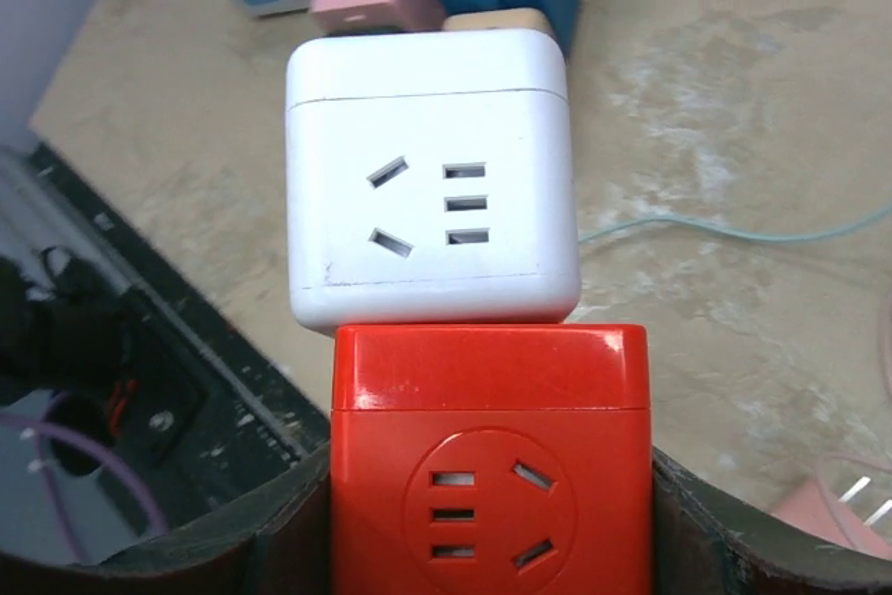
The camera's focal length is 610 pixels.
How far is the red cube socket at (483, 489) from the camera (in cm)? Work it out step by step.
Actual size ≈ 5.7 cm
Endpoints: (331, 490), (650, 488)
Apparent size = √((650 - 331)² + (490 - 488)²) = 319 px
Distance = focal length × actual size / apparent size = 610 × 5.7 / 319 = 10.9 cm
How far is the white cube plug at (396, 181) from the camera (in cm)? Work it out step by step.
Actual size ≈ 5.5 cm
Endpoints: (287, 187), (572, 173)
Apparent size = √((572 - 287)² + (187 - 173)²) = 285 px
Distance = focal length × actual size / apparent size = 610 × 5.5 / 285 = 11.8 cm
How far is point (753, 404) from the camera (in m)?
0.288
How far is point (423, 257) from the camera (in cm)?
11.2
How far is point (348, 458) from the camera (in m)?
0.108
